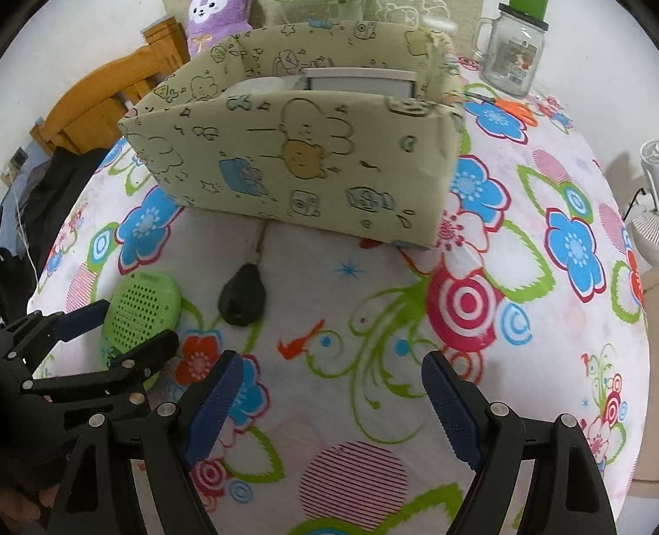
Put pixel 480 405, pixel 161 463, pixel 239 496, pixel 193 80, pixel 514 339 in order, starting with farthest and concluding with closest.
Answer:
pixel 193 80 → pixel 514 339 → pixel 239 496 → pixel 480 405 → pixel 161 463

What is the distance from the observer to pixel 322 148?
10.5 centimetres

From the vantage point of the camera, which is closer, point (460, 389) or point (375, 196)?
point (460, 389)

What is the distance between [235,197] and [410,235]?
0.359ft

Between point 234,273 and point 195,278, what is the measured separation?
31 mm

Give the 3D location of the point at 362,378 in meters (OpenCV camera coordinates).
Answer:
(0.018, 0.059, 0.133)

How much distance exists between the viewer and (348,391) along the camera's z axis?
13.1 centimetres

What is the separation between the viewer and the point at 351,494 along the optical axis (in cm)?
10.4

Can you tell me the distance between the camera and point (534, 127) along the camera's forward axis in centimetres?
22.2

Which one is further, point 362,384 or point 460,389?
point 362,384

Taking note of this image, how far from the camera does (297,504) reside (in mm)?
103

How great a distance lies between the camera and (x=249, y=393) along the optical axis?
134mm

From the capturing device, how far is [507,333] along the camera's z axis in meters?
0.133

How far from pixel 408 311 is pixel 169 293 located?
5.99 inches

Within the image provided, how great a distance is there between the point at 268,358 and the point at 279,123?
120 mm

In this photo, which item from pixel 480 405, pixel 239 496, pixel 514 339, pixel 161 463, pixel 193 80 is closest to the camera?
pixel 161 463

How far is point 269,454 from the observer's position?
11.8cm

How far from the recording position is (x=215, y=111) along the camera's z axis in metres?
0.096

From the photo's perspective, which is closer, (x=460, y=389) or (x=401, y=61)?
(x=460, y=389)

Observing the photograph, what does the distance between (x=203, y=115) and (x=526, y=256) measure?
0.700ft

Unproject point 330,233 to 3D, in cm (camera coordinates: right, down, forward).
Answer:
(0.1, -2.2, 17.3)

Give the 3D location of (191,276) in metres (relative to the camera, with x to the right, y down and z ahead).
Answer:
(-0.096, 0.005, 0.170)

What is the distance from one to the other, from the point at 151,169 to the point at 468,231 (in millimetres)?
227
